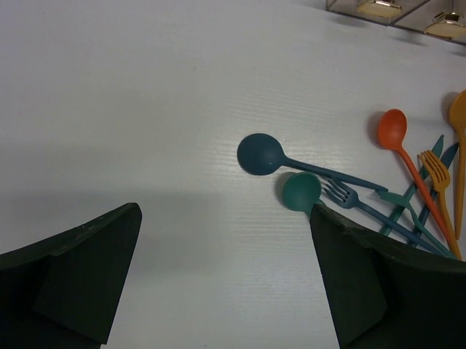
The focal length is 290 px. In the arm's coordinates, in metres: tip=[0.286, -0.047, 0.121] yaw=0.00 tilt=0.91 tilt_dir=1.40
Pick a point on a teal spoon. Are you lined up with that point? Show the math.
Teal spoon: at (302, 190)
Where the gripper would land, going straight down: (201, 196)
Gap right in the image ≈ 0.099 m
Gap up in the image ≈ 0.004 m
Image right, in the arm's axes = (cos(yaw), sin(yaw)) = (cos(0.00), sin(0.00)) = (1.000, 0.000)
Image up, in the arm's axes = (-sin(yaw), cos(yaw)) = (0.000, 1.000)
Move = gap right · image right + gap up · image up = 0.099 · (1.000, 0.000) + 0.004 · (0.000, 1.000) = (0.099, 0.004) m
Goal = tip + move = (0.286, -0.047) + (0.099, 0.004) = (0.385, -0.043) m
Length of the move = √(0.099² + 0.004²) = 0.099 m
Lined up (within 0.02 m)? 0.099 ≥ 0.02, so no
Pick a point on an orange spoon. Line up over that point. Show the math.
Orange spoon: at (393, 129)
Where the gripper would land, going straight down: (201, 196)
Gap right in the image ≈ 0.206 m
Gap up in the image ≈ 0.069 m
Image right, in the arm's axes = (cos(yaw), sin(yaw)) = (cos(0.00), sin(0.00)) = (1.000, 0.000)
Image up, in the arm's axes = (-sin(yaw), cos(yaw)) = (0.000, 1.000)
Move = gap right · image right + gap up · image up = 0.206 · (1.000, 0.000) + 0.069 · (0.000, 1.000) = (0.206, 0.069) m
Goal = tip + move = (0.286, -0.047) + (0.206, 0.069) = (0.492, 0.022) m
Length of the move = √(0.206² + 0.069²) = 0.217 m
Lined up already (within 0.02 m)? 0.217 ≥ 0.02, so no
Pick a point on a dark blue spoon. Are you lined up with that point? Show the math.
Dark blue spoon: at (262, 154)
Where the gripper would land, going straight down: (201, 196)
Gap right in the image ≈ 0.058 m
Gap up in the image ≈ 0.040 m
Image right, in the arm's axes = (cos(yaw), sin(yaw)) = (cos(0.00), sin(0.00)) = (1.000, 0.000)
Image up, in the arm's axes = (-sin(yaw), cos(yaw)) = (0.000, 1.000)
Move = gap right · image right + gap up · image up = 0.058 · (1.000, 0.000) + 0.040 · (0.000, 1.000) = (0.058, 0.040) m
Goal = tip + move = (0.286, -0.047) + (0.058, 0.040) = (0.344, -0.007) m
Length of the move = √(0.058² + 0.040²) = 0.070 m
Lined up (within 0.02 m)? 0.070 ≥ 0.02, so no
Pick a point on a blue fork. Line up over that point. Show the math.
Blue fork: at (342, 195)
Where the gripper would land, going straight down: (201, 196)
Gap right in the image ≈ 0.150 m
Gap up in the image ≈ -0.002 m
Image right, in the arm's axes = (cos(yaw), sin(yaw)) = (cos(0.00), sin(0.00)) = (1.000, 0.000)
Image up, in the arm's axes = (-sin(yaw), cos(yaw)) = (0.000, 1.000)
Move = gap right · image right + gap up · image up = 0.150 · (1.000, 0.000) + (-0.002) · (0.000, 1.000) = (0.150, -0.002) m
Goal = tip + move = (0.286, -0.047) + (0.150, -0.002) = (0.436, -0.049) m
Length of the move = √(0.150² + (-0.002)²) = 0.150 m
Lined up already (within 0.02 m)? 0.150 ≥ 0.02, so no
